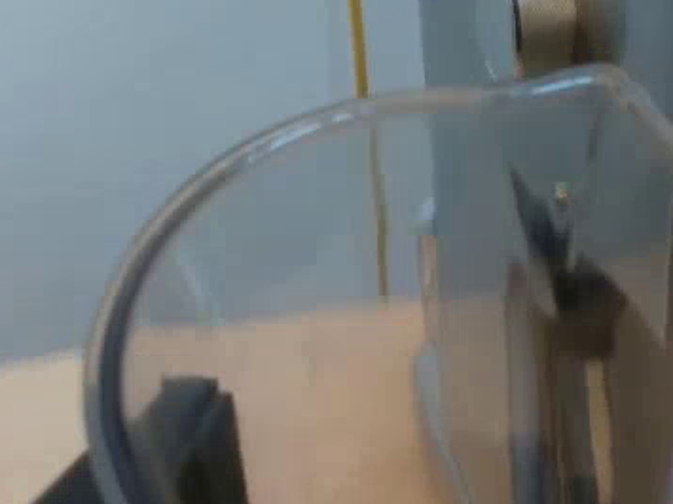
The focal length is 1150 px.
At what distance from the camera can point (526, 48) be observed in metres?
0.257

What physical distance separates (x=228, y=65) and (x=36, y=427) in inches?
21.86

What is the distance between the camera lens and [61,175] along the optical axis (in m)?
1.108

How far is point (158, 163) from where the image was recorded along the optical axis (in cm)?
111.7

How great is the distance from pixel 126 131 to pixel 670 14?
937mm

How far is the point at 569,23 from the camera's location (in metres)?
0.254

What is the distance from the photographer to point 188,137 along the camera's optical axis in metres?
1.113

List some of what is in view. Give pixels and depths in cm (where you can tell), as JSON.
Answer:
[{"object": "espresso machine", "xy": [598, 4], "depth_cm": 24.0}, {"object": "measuring glass", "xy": [465, 345]}]

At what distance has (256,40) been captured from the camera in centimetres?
109.8

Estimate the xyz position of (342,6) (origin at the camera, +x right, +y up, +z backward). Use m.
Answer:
(0.005, 0.237, -1.101)

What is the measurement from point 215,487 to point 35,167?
1.032m

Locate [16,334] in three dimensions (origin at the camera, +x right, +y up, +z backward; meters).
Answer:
(-0.313, -0.080, -1.165)

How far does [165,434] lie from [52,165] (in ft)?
3.406

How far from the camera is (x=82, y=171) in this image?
3.640ft

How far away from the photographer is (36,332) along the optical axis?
116.7 cm
